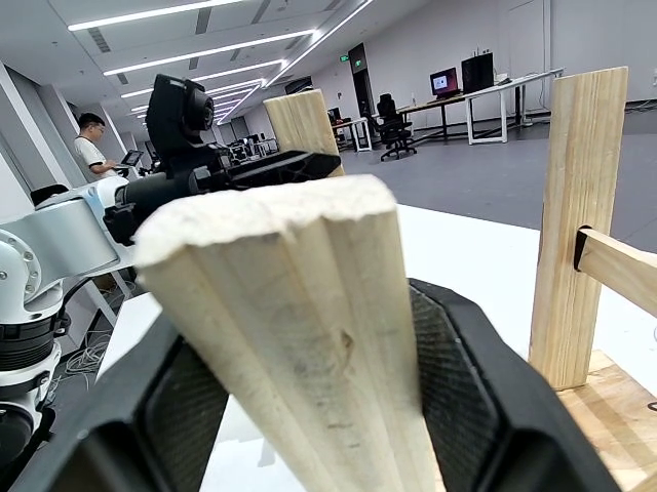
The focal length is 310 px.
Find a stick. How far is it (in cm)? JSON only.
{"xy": [589, 99], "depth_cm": 16.8}
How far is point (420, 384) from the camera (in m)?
0.075
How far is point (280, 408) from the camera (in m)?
0.072
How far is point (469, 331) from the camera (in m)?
0.062
